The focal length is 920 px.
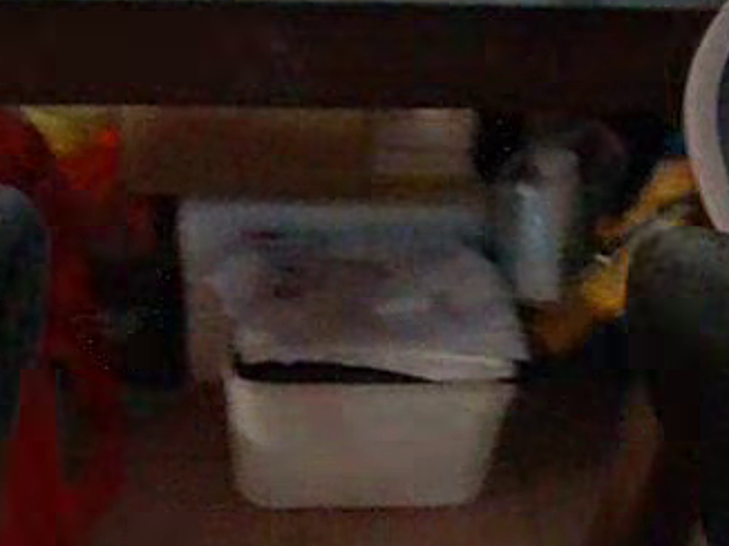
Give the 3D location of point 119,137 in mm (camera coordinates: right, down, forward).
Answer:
(-291, -161, 1056)

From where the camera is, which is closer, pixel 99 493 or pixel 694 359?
pixel 694 359

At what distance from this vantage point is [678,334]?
9.6 cm

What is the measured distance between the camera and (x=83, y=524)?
3.121 feet

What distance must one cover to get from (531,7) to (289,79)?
14.5cm

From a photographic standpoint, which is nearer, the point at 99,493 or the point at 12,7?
the point at 12,7

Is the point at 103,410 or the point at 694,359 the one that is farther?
the point at 103,410

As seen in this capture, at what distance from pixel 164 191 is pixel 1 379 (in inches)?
40.54

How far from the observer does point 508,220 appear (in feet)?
3.569

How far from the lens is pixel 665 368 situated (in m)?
0.099

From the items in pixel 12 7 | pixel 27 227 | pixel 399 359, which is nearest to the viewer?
pixel 27 227

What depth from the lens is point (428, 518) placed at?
1097mm

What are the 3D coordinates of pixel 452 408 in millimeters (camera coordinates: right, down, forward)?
(91, 140, 990)

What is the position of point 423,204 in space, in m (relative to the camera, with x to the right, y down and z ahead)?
(0.070, -0.084, 1.109)

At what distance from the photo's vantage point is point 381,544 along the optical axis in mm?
1060

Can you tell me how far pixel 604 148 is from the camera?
110.1cm

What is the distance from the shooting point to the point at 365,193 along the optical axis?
1120mm

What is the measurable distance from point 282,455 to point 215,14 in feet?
2.071

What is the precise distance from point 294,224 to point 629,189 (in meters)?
0.385

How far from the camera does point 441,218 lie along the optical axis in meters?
1.097

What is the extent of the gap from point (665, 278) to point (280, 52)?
44.9 centimetres

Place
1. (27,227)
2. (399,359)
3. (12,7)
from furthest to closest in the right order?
(399,359), (12,7), (27,227)

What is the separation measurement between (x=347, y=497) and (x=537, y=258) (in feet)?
1.154
